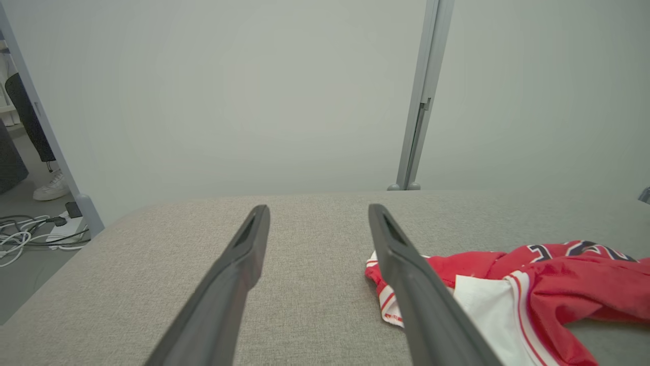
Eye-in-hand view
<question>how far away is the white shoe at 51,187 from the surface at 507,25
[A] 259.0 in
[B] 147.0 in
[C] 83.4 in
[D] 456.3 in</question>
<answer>[C] 83.4 in</answer>
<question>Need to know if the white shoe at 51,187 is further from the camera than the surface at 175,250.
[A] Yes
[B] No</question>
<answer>[A] Yes</answer>
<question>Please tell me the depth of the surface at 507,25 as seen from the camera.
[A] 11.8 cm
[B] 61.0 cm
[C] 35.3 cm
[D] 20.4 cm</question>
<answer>[B] 61.0 cm</answer>
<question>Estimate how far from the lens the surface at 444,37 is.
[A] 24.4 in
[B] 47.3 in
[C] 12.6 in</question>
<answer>[A] 24.4 in</answer>
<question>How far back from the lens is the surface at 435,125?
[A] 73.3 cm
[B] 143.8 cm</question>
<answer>[A] 73.3 cm</answer>
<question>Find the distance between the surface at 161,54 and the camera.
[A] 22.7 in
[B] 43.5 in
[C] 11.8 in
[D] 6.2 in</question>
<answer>[A] 22.7 in</answer>
